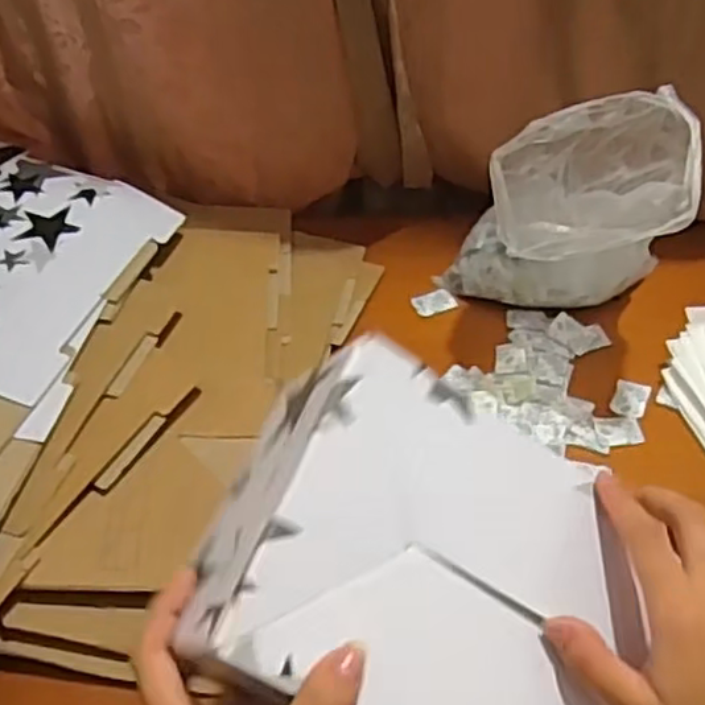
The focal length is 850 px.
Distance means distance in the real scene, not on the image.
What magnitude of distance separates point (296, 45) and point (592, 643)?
62.6cm

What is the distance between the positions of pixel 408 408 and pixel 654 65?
1.812 ft

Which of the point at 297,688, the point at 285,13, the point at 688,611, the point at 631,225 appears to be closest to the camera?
the point at 297,688

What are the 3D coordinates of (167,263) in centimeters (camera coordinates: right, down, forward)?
(-18.3, -8.8, 83.9)

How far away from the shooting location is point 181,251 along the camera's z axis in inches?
33.85

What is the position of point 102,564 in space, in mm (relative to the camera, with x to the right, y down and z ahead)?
(-184, 155, 638)

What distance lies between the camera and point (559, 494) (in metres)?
0.406

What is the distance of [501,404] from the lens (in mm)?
756

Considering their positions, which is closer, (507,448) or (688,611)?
(688,611)

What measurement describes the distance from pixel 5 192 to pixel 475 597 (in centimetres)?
65.7

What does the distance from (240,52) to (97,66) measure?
0.142 metres

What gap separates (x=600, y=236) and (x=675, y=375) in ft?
0.621

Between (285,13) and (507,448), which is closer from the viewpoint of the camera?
(507,448)

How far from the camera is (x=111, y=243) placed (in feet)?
2.642

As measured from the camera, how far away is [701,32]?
0.726 meters

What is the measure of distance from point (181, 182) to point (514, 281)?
1.288ft

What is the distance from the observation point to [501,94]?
0.841 meters

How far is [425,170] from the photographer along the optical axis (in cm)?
90.3

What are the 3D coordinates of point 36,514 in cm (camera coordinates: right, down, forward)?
(-23.2, 11.8, 63.7)

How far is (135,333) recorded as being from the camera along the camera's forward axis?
755mm

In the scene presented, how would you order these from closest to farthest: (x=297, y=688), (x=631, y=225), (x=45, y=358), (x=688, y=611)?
(x=297, y=688) → (x=688, y=611) → (x=631, y=225) → (x=45, y=358)

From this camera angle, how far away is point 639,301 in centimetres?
86.2

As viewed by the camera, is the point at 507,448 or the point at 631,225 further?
the point at 631,225
